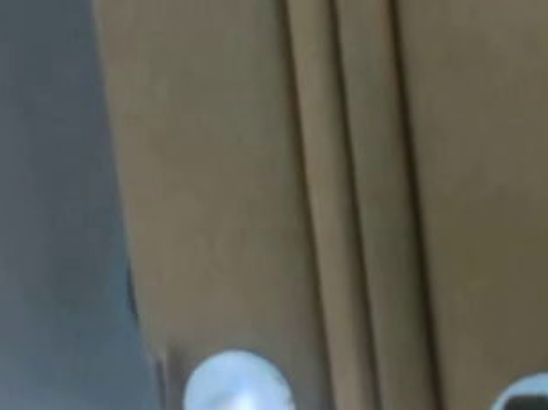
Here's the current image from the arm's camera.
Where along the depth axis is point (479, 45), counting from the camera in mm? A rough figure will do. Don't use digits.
One hundred twenty-five millimetres
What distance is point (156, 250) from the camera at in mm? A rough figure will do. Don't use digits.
One hundred forty-five millimetres
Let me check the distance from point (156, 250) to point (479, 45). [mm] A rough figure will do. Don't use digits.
Fifty millimetres
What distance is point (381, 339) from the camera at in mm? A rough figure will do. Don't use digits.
One hundred thirty-three millimetres
